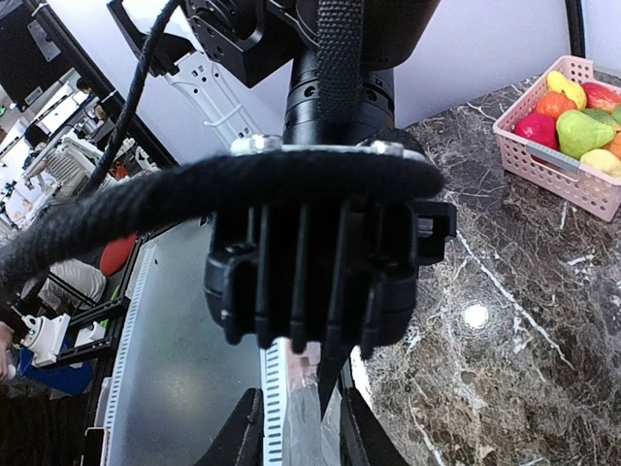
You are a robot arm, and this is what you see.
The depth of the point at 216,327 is 52.6 centimeters.
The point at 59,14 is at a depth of 43.4 centimeters.
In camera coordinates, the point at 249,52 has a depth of 15.7 centimeters.
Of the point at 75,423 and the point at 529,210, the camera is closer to the point at 529,210.
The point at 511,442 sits 23.7 centimeters from the camera.
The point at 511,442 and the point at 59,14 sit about 95.4 centimeters from each other.
